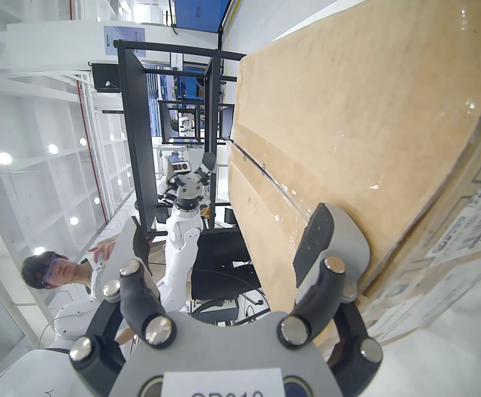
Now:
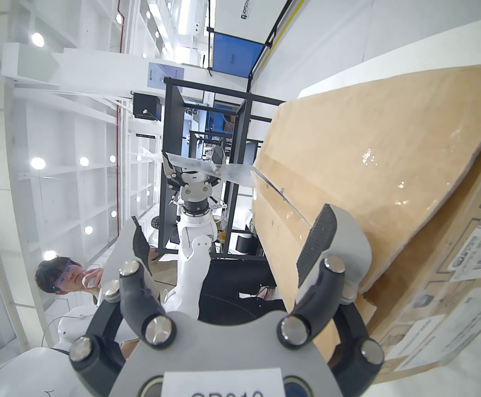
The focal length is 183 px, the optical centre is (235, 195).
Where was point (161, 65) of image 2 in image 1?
[118, 28]
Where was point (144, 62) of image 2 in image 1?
[98, 26]
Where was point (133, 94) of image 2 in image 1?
[91, 65]
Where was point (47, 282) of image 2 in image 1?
[35, 278]
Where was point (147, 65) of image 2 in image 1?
[102, 30]
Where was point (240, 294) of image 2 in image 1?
[234, 263]
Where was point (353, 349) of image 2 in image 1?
on the gripper
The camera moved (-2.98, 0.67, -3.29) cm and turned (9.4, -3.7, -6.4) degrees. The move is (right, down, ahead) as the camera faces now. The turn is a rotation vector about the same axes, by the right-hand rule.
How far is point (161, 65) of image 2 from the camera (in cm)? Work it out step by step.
In image 1: (118, 28)
Lens distortion: too large to triangulate
Estimated depth ≈ 259.9 cm
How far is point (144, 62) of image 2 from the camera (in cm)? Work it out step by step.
In image 1: (98, 26)
Lens distortion: too large to triangulate
Estimated depth ≈ 255.8 cm
